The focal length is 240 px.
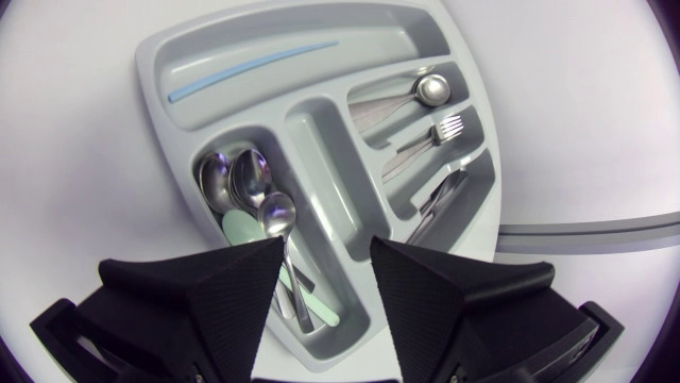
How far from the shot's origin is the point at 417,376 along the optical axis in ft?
0.215

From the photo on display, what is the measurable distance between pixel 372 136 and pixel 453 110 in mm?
120

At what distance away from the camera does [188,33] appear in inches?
4.79

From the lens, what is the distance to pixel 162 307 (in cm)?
4.2

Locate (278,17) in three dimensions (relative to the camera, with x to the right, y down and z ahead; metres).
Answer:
(-0.042, -0.132, 0.162)

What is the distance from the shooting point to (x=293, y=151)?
15.1cm

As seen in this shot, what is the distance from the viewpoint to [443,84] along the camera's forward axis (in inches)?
11.70

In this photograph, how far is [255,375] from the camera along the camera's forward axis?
153 mm

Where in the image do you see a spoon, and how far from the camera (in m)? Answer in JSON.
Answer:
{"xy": [427, 89], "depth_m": 0.288}

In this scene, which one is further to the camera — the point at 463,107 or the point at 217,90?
the point at 463,107

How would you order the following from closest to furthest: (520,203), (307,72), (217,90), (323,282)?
(217,90) < (323,282) < (307,72) < (520,203)

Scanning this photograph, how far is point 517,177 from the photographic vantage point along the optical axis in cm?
56.4

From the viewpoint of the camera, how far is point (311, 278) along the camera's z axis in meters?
0.187

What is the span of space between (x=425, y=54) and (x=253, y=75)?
0.253 meters

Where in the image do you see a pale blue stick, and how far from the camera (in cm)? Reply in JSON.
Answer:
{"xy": [223, 80], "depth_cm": 16.6}

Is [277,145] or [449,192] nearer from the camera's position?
[277,145]

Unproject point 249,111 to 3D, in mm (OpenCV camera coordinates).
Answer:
(-50, -42, 139)

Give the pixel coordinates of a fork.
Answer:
[446, 127]

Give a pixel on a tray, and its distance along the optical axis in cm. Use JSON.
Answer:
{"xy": [318, 149], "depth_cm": 19.4}

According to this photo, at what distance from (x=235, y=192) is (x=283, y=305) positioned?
0.095 m

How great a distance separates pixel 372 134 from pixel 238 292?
20.4 cm
